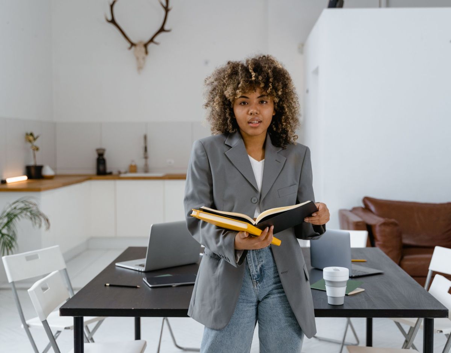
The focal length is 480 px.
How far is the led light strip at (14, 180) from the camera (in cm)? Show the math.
Endpoints: (1, 181), (27, 178)
Real size ≈ 27.0 cm
Size in the image = √((27 − 1)² + (181 − 178)²) = 26 px
Distance from the camera = focal length × real size / size in the image = 480 × 27.0 / 26 = 498.5 cm
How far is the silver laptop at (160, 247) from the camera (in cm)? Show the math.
Endpoints: (115, 263), (201, 248)
Real size ≈ 39.9 cm
Size in the image = √((201 − 115)² + (263 − 248)²) = 87 px
Distance from the camera = focal length × real size / size in the image = 480 × 39.9 / 87 = 220.1 cm
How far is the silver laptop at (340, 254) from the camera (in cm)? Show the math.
Endpoints: (314, 267), (382, 271)
Real size ≈ 30.8 cm
Size in the image = √((382 − 314)² + (271 − 267)²) = 68 px
Distance from the camera = focal length × real size / size in the image = 480 × 30.8 / 68 = 217.4 cm
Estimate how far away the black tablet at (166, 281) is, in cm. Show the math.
Endpoints: (144, 282), (195, 279)
Real size ≈ 21.3 cm
Size in the image = √((195 − 144)² + (282 − 279)²) = 51 px
Distance from the camera = focal length × real size / size in the image = 480 × 21.3 / 51 = 200.5 cm
